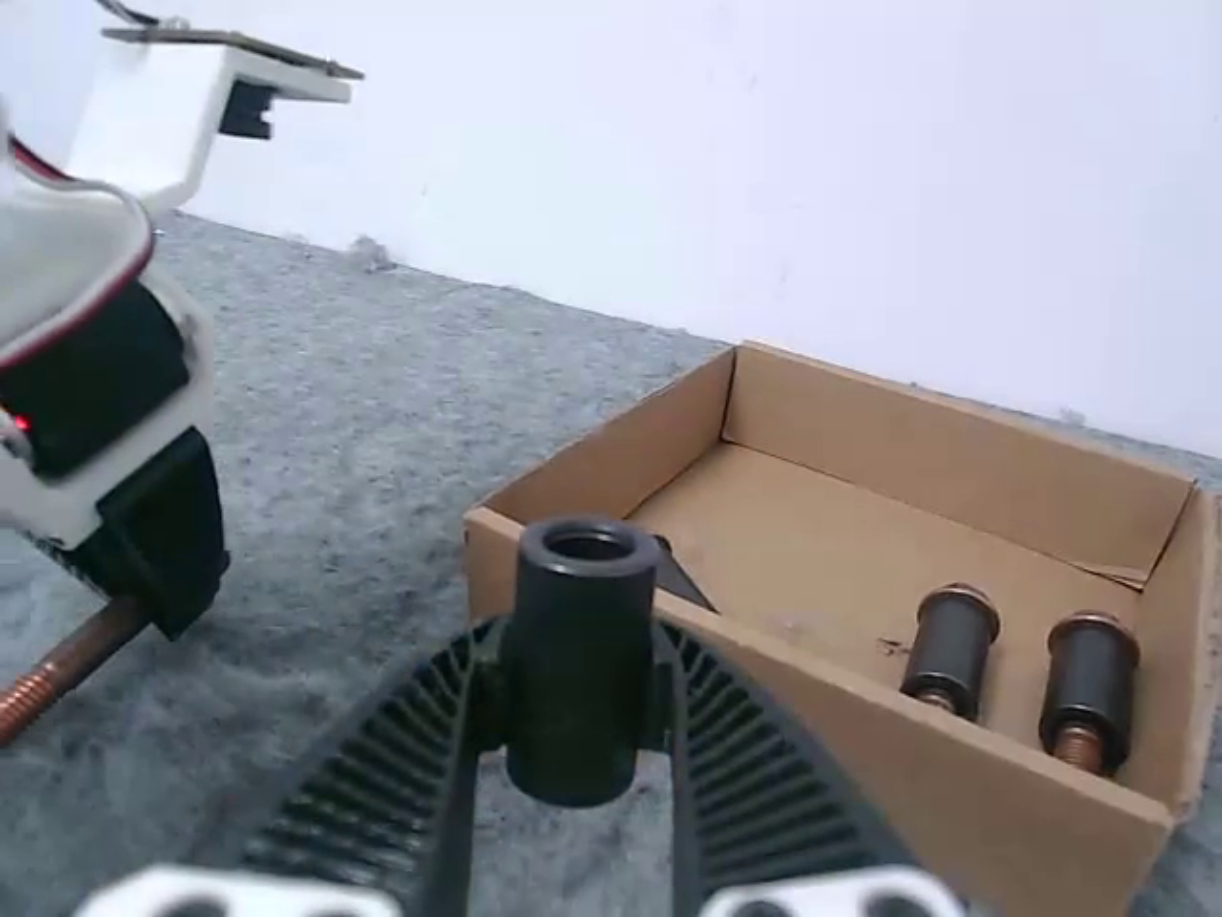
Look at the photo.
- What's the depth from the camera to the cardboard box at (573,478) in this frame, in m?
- Relative to the camera, the cardboard box at (573,478) sits at a depth of 0.246 metres.
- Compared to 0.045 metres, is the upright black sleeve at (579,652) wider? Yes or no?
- no
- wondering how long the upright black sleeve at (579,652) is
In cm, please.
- In the real world, the longest dimension of the upright black sleeve at (579,652) is about 3.7 centimetres.
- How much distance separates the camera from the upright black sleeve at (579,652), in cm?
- From the viewpoint of this photo, the upright black sleeve at (579,652) is 10.4 centimetres away.
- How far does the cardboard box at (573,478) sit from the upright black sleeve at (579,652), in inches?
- distance from the upright black sleeve at (579,652) to the cardboard box at (573,478) is roughly 5.7 inches
